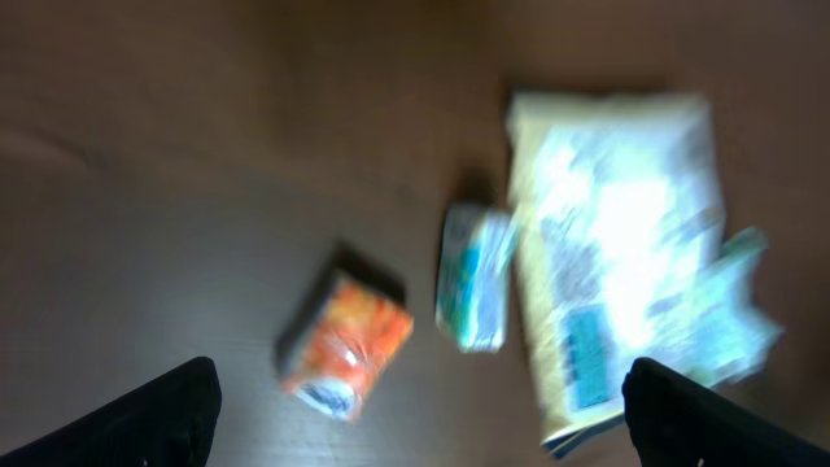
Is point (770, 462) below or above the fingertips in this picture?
below
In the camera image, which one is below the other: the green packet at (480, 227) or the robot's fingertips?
the robot's fingertips
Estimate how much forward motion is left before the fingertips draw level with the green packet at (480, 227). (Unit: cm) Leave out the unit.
13.4
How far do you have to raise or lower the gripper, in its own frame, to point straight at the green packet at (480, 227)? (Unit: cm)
down by 2.4
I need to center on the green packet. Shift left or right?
right
